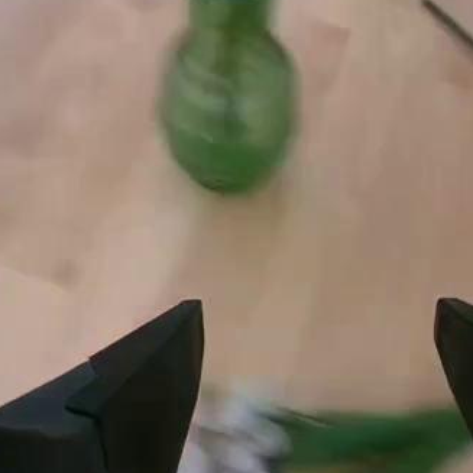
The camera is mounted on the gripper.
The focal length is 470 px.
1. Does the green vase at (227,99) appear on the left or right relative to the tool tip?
Should be left.
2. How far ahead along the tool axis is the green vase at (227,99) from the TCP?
Approx. 13 cm.
